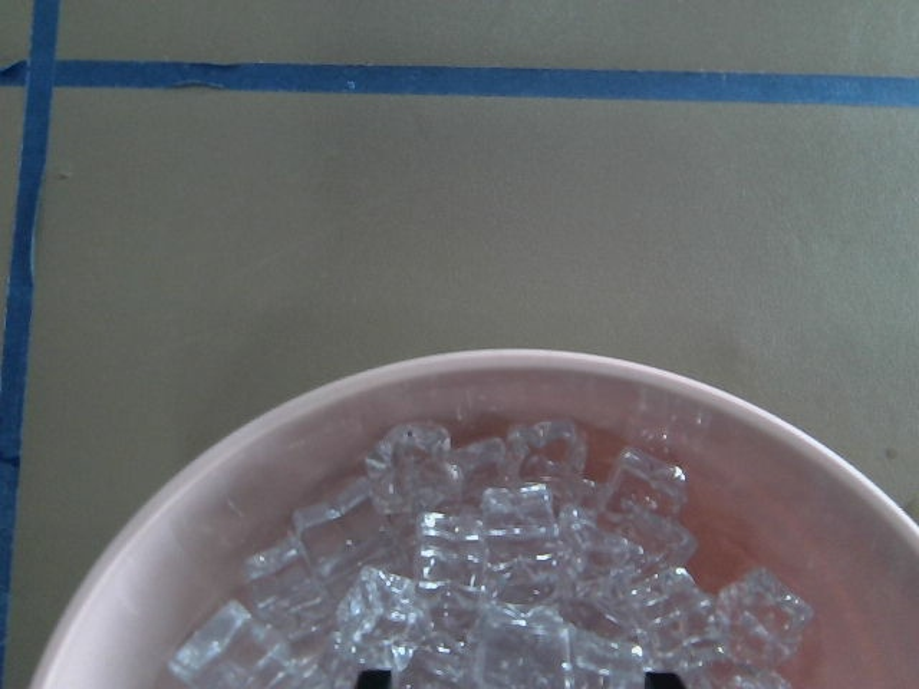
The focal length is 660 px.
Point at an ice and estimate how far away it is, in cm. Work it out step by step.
Position in the image: (764, 617)
Endpoints: (722, 589), (795, 652)
Span in pixels = √((795 - 722)² + (652 - 589)²) = 96 px
True span ≈ 2.5 cm
Distance = focal length · true span / span in pixels = 660 · 2.5 / 96 = 17.2 cm
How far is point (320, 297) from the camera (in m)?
0.23
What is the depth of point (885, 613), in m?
0.15
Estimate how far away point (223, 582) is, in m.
0.18
